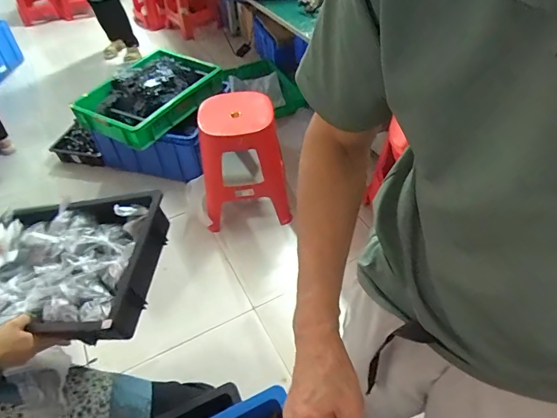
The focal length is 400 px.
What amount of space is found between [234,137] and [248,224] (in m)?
0.423

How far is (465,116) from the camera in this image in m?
0.267

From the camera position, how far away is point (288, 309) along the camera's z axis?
1.475m

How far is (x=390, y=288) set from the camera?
0.506 metres

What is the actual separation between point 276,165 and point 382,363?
1.109 meters

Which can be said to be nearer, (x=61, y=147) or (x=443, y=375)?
(x=443, y=375)

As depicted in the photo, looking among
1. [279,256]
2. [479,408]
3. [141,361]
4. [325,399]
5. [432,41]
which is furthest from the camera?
[279,256]

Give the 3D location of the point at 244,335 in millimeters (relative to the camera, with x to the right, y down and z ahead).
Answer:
(-124, 451, 1413)

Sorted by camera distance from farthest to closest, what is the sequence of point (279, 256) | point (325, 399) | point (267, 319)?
point (279, 256) → point (267, 319) → point (325, 399)

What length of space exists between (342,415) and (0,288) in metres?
0.754

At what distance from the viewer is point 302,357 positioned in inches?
15.59

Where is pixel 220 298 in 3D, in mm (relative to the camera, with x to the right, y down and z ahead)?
(-219, 335, 1480)

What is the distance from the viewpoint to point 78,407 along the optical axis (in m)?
0.727

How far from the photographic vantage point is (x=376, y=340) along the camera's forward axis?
0.552 meters

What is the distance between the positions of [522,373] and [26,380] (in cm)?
74.5

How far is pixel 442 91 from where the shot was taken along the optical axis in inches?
10.70

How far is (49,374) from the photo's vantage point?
715mm

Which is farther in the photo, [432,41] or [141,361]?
[141,361]

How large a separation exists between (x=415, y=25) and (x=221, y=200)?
55.19 inches

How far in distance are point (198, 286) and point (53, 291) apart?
75.8 centimetres

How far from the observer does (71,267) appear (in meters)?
0.769

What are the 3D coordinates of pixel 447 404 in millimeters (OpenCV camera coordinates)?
(218, 253, 526)

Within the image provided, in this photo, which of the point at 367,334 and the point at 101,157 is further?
the point at 101,157
